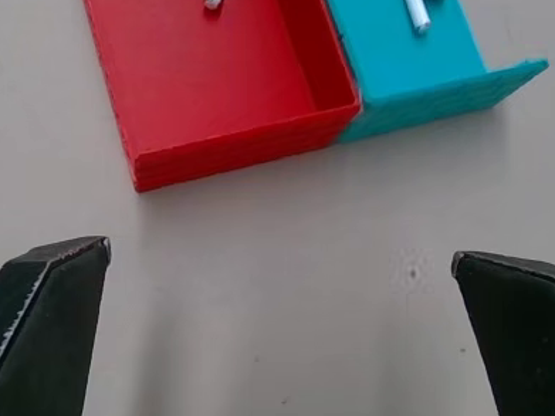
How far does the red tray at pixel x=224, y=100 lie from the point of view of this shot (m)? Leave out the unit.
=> 0.197
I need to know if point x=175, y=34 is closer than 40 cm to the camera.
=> yes
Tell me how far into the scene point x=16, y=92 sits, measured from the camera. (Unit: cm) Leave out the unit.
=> 18.3
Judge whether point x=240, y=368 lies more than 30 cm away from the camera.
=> no
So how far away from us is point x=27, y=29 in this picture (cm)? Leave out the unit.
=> 19.0
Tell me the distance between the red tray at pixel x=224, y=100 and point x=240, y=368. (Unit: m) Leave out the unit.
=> 0.091
